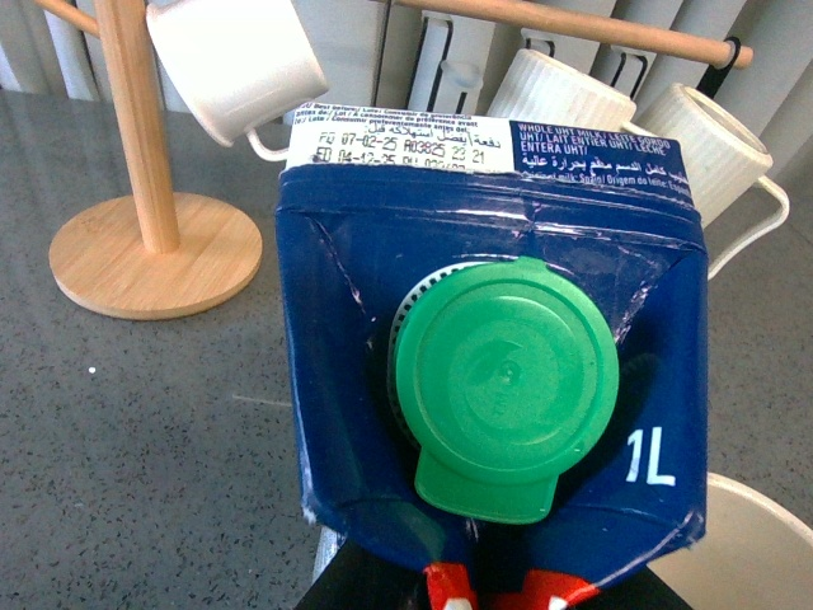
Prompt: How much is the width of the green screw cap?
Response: 2.9 cm

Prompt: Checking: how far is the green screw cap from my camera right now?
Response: 6.7 cm

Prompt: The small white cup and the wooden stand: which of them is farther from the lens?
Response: the wooden stand

